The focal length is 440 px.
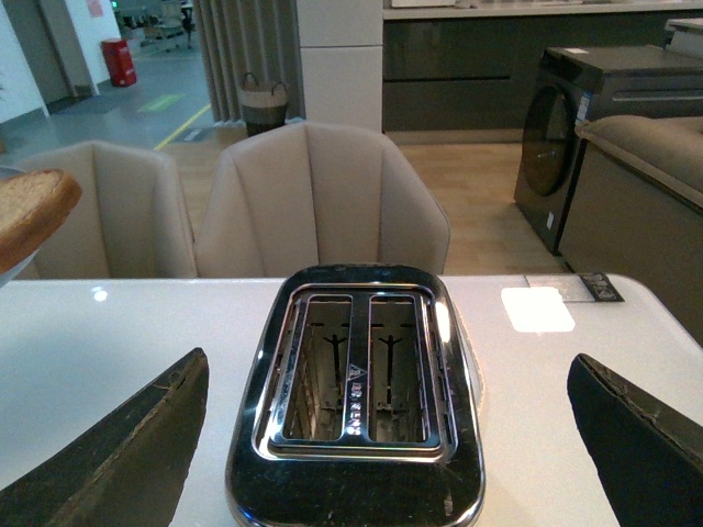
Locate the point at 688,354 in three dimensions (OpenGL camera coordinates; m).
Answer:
(0.447, -0.113, -0.575)

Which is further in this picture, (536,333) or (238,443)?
(536,333)

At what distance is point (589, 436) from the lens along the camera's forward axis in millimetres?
92

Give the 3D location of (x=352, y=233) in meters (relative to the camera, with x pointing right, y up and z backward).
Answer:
(0.001, 0.074, -0.916)

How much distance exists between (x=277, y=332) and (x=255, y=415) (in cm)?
8.0

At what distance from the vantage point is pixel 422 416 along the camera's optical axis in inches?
10.72

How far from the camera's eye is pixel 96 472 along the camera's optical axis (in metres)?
0.064

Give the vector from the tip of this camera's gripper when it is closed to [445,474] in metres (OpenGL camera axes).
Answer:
(0.043, -0.089, -0.134)

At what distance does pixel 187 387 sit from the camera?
3.41 inches

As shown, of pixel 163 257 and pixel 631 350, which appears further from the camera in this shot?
pixel 163 257

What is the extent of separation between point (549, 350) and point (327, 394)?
33.4 centimetres

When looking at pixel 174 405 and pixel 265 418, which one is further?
pixel 265 418

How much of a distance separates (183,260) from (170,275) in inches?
1.58

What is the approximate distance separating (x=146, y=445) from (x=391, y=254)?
2.783ft

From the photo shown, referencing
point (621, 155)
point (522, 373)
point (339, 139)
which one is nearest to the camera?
point (522, 373)

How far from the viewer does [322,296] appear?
37.2 centimetres

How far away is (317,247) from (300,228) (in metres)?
0.057

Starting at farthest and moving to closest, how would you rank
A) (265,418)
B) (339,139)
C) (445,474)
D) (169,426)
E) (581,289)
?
(339,139)
(581,289)
(265,418)
(445,474)
(169,426)

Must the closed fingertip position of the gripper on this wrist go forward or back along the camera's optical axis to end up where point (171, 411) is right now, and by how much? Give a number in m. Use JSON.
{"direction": "back", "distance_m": 0.019}

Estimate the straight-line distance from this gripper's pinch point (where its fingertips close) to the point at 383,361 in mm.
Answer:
317

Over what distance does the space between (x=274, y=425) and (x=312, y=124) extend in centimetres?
73.8

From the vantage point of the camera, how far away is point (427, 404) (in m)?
0.276

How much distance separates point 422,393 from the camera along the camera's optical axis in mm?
285

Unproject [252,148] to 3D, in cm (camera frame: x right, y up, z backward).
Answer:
(-19.1, 23.1, -84.0)

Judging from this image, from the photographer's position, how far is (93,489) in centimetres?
6.2

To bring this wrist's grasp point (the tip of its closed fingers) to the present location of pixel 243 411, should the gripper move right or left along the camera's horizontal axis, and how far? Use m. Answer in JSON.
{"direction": "left", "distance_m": 0.077}

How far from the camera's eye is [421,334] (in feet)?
1.086
